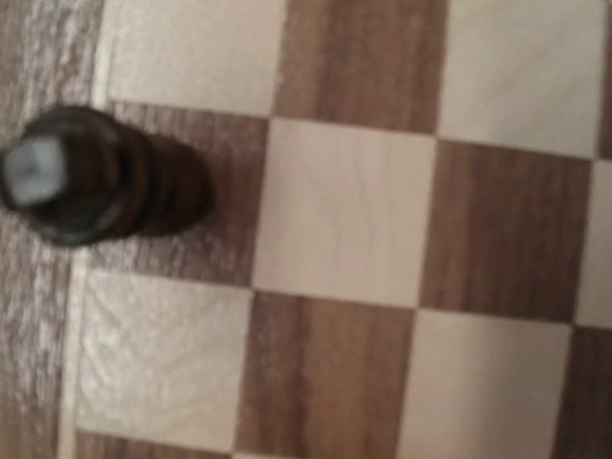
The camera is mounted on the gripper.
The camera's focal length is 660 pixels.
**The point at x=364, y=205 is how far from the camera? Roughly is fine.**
About 11 cm

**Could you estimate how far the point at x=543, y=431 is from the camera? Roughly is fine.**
About 12 cm

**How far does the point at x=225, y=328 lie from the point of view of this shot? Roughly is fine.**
About 12 cm

